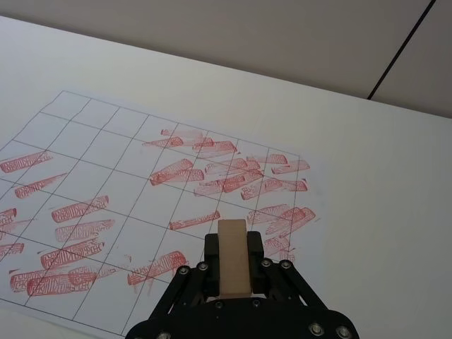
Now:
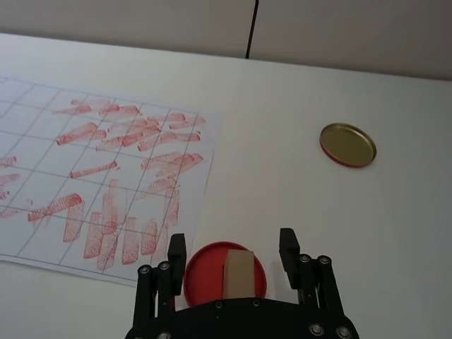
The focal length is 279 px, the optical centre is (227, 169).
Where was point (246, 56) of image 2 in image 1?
[369, 97]
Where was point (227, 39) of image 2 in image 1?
[356, 77]
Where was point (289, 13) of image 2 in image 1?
[438, 60]
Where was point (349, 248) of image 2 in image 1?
out of view
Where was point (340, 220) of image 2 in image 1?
out of view
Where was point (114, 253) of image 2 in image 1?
hidden
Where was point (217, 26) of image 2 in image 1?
[349, 63]
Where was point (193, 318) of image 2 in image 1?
on the gripper
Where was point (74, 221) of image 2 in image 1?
hidden
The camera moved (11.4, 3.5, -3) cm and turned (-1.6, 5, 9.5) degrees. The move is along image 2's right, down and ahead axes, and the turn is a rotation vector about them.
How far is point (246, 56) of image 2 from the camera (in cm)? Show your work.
Same point in image 1: (369, 97)
Lens distortion: small
Without the rotation = (369, 97) rotated by (1.6, -5, -9.5) degrees = (327, 72)
Shift in x = 327 - 246 = 81 px
Pixels from centre = 327 - 227 = 100 px
Depth = (focal length * move right - pixels from centre * move ahead) / shift = (279 * 11.4 - 100 * (-3)) / 81 = (3180.6 - (-300)) / 81 = 3480.6 / 81 = 43.0 cm
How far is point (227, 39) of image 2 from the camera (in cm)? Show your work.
Same point in image 1: (356, 77)
Lens distortion: small
Without the rotation = (356, 77) rotated by (1.6, -5, -9.5) degrees = (312, 54)
Shift in x = 312 - 227 = 85 px
Pixels from centre = 312 - 227 = 85 px
Depth = (focal length * move right - pixels from centre * move ahead) / shift = (279 * 11.4 - 85 * (-3)) / 85 = (3180.6 - (-255)) / 85 = 3435.6 / 85 = 40.4 cm
